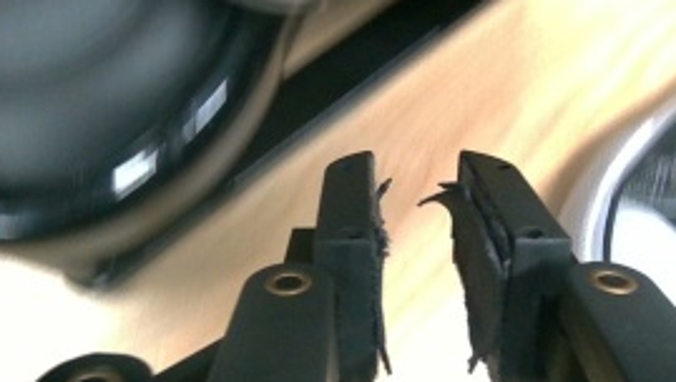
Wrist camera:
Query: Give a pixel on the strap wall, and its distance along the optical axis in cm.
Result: no strap wall visible
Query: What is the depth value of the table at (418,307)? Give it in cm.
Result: 23.2 centimeters
